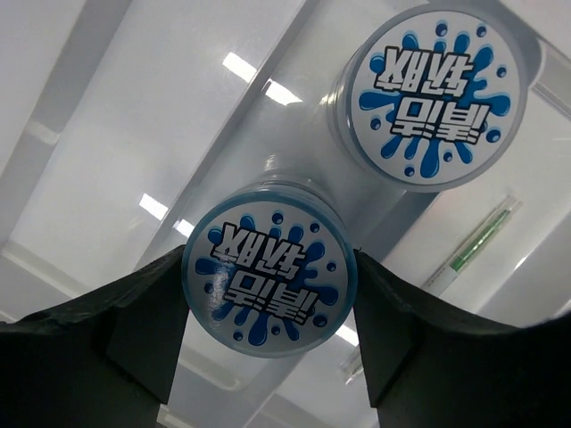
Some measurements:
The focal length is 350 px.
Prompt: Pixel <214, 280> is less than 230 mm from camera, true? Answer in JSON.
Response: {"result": true}

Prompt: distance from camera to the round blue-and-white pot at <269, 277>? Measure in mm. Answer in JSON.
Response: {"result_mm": 121}

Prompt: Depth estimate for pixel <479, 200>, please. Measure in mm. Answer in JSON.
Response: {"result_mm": 200}

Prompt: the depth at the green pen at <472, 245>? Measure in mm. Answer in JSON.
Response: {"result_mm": 206}

